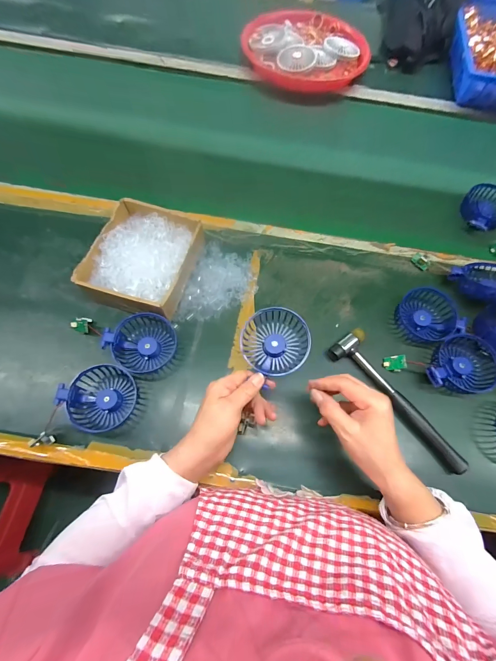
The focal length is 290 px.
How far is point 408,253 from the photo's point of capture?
0.52 metres

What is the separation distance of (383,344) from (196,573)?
0.42 metres

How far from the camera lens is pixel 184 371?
0.43m

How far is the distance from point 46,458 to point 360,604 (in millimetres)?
400

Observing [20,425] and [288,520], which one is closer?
[288,520]

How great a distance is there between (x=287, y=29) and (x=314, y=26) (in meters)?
0.08

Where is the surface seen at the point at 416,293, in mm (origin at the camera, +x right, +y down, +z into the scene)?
(273, -56, 465)

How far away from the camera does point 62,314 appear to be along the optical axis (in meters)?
0.46

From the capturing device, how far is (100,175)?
2.401 ft

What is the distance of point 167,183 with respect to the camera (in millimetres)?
801

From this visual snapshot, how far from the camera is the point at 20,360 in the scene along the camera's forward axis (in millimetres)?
429

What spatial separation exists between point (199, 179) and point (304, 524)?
32.49 inches

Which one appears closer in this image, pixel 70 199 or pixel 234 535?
pixel 234 535

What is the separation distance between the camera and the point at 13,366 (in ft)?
1.41

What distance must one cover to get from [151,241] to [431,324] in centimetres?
45.9

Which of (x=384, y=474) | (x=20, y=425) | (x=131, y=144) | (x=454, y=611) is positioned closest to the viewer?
(x=454, y=611)

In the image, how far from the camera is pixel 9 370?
0.43 meters

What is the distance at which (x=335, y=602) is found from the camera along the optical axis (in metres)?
0.19

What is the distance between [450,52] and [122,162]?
2.730 feet

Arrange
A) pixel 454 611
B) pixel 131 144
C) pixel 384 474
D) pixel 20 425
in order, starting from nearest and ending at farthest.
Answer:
pixel 454 611 < pixel 384 474 < pixel 20 425 < pixel 131 144

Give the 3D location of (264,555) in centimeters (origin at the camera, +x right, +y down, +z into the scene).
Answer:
(1.5, 18.8, 22.1)

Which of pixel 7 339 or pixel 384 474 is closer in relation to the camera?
pixel 384 474

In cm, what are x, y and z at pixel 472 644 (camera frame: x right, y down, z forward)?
(16.3, 22.7, 17.8)
